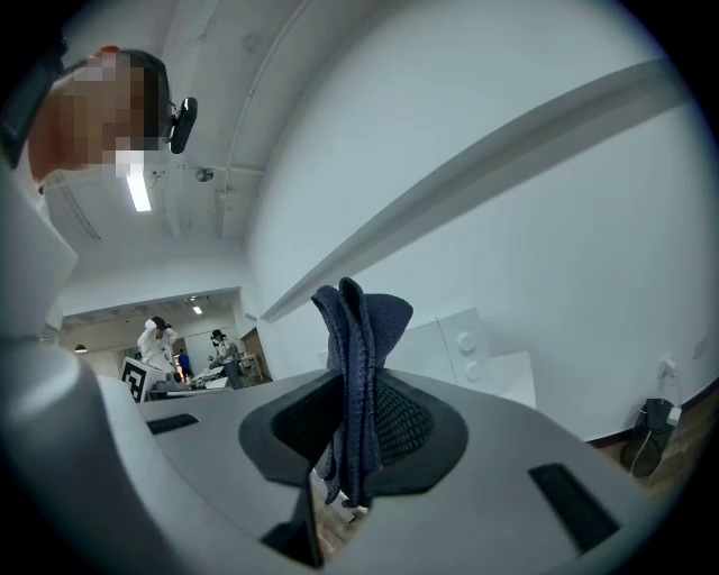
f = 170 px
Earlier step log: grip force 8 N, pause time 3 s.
How far from the camera would you say the point at [337, 271] is? Roughly is fine.
Answer: about 125 cm
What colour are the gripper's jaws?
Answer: Black
What is the depth value of the dark blue cloth at [363, 327]? Roughly is fine.
Answer: about 10 cm
please estimate depth for the point at [357, 167]
Roughly is fine.
Answer: about 77 cm
Tell me how far into the scene the point at [367, 282] sits, measured from the camera. Roughly is fine.
Answer: about 105 cm
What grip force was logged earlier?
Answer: The logged grip force was 8 N.
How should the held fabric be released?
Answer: Lower it first, then open the jaws gently.
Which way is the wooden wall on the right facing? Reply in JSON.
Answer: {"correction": "The wall on the right is not wooden; it is a plain, pale painted wall."}
